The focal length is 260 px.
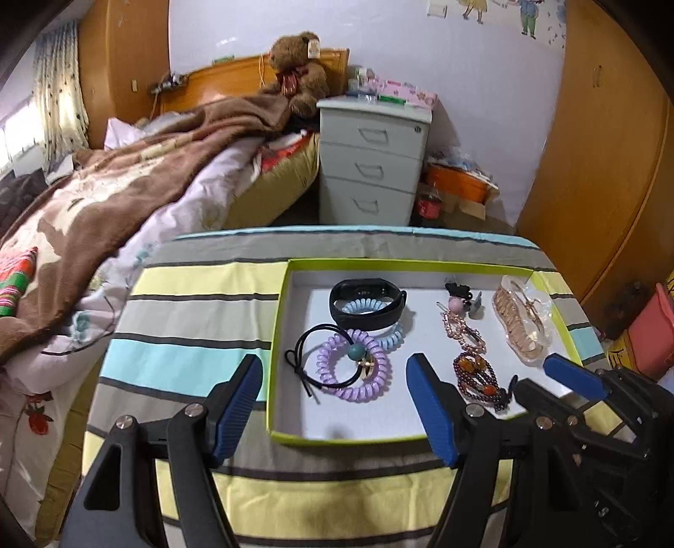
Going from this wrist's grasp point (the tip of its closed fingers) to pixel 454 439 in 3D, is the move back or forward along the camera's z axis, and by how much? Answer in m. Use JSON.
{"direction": "back", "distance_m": 0.067}

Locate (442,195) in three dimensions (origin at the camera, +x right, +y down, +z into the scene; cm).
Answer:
(48.2, -41.9, 101.5)

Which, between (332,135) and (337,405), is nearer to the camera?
(337,405)

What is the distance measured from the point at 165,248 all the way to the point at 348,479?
12.78 inches

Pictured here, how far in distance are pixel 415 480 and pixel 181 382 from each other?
18.9 centimetres

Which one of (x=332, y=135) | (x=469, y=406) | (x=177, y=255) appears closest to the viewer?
(x=469, y=406)

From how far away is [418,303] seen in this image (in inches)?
9.30

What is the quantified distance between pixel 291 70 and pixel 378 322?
3.722 ft

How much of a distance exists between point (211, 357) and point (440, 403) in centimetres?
17.9

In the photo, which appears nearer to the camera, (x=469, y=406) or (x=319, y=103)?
(x=469, y=406)

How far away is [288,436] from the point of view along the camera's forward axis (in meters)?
0.127

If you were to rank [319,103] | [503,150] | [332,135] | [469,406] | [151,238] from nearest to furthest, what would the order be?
1. [469,406]
2. [151,238]
3. [319,103]
4. [332,135]
5. [503,150]

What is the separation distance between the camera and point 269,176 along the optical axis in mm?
733

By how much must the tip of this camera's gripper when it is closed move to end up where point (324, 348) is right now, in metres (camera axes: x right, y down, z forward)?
(-0.006, 0.009, 0.059)

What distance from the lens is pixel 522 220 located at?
108.1 centimetres

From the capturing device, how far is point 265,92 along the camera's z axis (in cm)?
84.9

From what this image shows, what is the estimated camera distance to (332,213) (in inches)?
42.07

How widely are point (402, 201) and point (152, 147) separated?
1051 mm

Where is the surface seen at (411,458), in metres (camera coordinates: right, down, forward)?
(0.054, 0.116, 0.145)

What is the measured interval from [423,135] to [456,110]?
1.629 ft

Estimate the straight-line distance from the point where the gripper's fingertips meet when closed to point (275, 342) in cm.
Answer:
5.8

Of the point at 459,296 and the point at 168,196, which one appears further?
the point at 168,196

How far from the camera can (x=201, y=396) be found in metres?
0.168

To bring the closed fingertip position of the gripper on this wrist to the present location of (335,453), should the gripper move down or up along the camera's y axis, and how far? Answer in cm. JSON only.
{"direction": "down", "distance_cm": 7.4}

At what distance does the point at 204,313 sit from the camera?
8.66 inches

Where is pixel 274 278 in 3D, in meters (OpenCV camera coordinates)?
(-0.058, -0.012, 0.253)

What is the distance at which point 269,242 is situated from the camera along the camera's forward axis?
29.2cm
